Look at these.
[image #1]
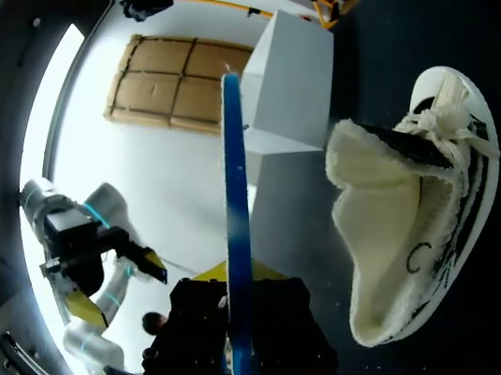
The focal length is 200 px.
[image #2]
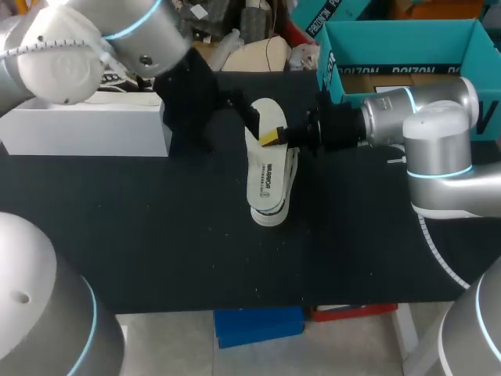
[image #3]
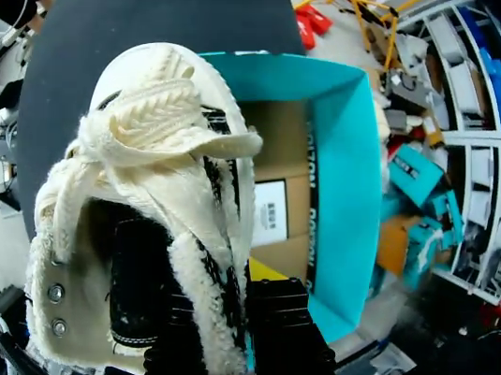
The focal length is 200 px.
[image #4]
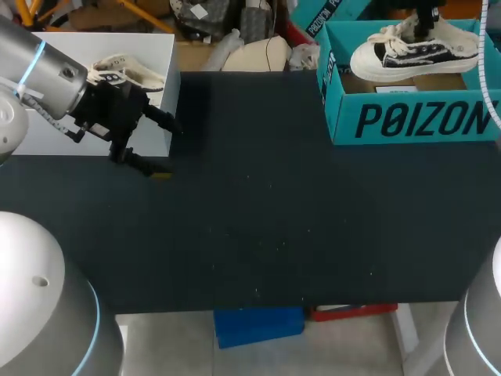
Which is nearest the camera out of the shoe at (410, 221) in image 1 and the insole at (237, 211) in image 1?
insole
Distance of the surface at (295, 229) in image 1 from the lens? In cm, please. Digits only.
40.1
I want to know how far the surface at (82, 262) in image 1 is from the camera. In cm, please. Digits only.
16.2
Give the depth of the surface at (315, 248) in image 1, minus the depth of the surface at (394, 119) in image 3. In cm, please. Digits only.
-79.6
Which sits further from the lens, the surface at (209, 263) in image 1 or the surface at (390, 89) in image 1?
surface at (209, 263) in image 1
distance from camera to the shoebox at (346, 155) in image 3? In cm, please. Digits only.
25.8
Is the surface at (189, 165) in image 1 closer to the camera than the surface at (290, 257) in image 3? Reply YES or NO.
NO.
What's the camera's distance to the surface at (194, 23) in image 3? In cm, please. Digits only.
27.2
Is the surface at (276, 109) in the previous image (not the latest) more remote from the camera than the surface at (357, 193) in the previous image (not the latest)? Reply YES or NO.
YES.
